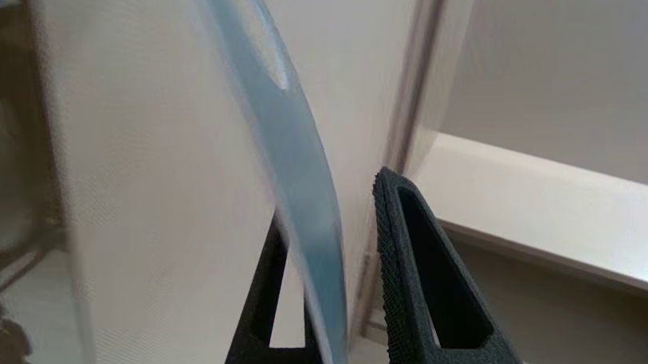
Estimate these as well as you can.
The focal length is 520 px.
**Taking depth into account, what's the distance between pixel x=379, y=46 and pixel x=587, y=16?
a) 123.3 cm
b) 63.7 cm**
b

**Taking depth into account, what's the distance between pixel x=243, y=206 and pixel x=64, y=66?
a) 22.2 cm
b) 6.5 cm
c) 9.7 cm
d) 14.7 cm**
a

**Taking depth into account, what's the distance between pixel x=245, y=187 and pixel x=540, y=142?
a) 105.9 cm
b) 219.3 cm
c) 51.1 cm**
a

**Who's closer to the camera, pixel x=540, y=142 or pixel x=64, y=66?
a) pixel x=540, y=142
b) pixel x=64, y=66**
b

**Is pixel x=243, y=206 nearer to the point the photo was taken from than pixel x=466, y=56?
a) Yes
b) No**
a

